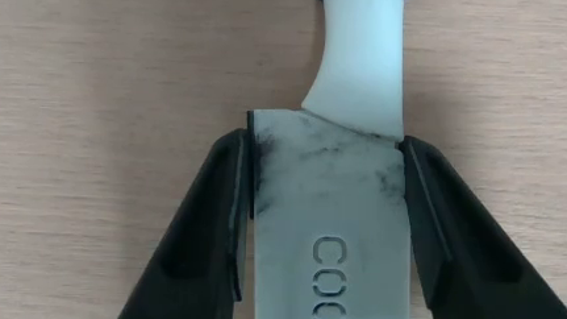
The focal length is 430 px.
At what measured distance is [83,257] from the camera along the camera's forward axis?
12.7cm

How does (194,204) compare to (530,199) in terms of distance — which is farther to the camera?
(530,199)

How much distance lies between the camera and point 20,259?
0.13 meters

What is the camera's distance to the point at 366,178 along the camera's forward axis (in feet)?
0.39

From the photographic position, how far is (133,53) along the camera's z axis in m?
0.13

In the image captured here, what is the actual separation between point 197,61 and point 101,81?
0.098 feet

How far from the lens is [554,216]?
0.13m

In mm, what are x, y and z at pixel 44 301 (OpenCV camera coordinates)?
(-69, 41, 125)

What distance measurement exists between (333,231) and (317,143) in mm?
25

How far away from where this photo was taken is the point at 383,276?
0.12 m

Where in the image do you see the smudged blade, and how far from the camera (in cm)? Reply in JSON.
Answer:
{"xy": [333, 268], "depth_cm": 11.6}

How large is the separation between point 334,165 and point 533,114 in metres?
0.07

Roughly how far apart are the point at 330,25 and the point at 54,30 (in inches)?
3.35

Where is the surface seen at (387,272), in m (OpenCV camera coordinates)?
(0.028, 0.031, 0.115)

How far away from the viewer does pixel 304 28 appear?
136 mm

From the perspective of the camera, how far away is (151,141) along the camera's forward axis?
0.429 feet

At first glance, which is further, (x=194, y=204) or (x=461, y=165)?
(x=461, y=165)
